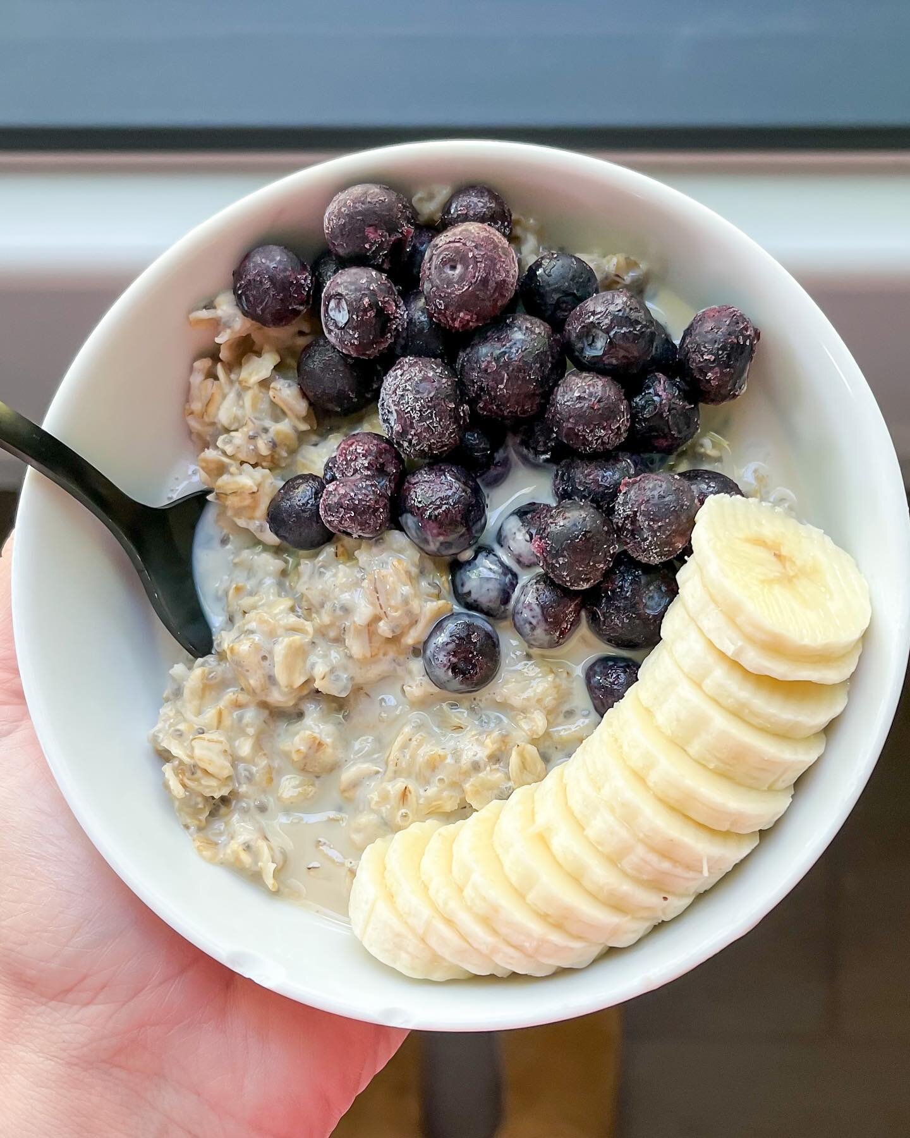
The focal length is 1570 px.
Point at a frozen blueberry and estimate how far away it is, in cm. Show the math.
Pixel: (467, 275)
Edges: (450, 329), (486, 226)
Span in pixels = √((486 - 450)² + (329 - 226)²) = 109 px
True span ≈ 1.9 cm
Distance from the camera = focal length × true span / span in pixels = 1570 × 1.9 / 109 = 27.4 cm
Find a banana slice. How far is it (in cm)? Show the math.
Pixel: (720, 729)
Edges: (638, 679), (797, 777)
Span in pixels = √((797 - 638)² + (777 - 679)²) = 187 px
True span ≈ 3.0 cm
Distance from the camera = focal length × true span / span in pixels = 1570 × 3.0 / 187 = 25.2 cm
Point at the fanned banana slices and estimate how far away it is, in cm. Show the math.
Pixel: (642, 773)
Edges: (423, 978), (855, 568)
Span in pixels = √((855 - 423)² + (978 - 568)²) = 596 px
True span ≈ 9.8 cm
Distance from the camera = focal length × true span / span in pixels = 1570 × 9.8 / 596 = 25.8 cm
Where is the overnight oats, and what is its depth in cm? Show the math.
Pixel: (459, 583)
Edges: (447, 190), (476, 970)
Span in pixels = √((476 - 447)² + (970 - 190)²) = 781 px
True span ≈ 14.1 cm
Distance from the camera = focal length × true span / span in pixels = 1570 × 14.1 / 781 = 28.3 cm
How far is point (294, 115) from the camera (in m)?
0.323
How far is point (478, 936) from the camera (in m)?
0.261
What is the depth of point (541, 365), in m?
0.274
